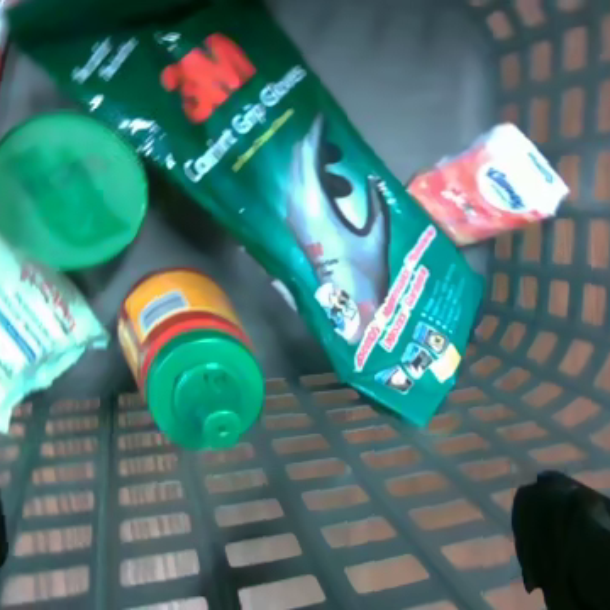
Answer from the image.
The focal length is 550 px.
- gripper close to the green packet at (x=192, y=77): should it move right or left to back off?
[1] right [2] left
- [1]
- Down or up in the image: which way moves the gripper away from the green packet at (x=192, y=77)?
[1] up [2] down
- [2]
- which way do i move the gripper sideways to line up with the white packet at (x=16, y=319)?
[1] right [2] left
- [2]
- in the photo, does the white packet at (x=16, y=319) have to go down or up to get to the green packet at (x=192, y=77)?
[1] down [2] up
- [2]
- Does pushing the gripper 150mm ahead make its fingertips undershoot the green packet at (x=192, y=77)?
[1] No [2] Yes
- [2]
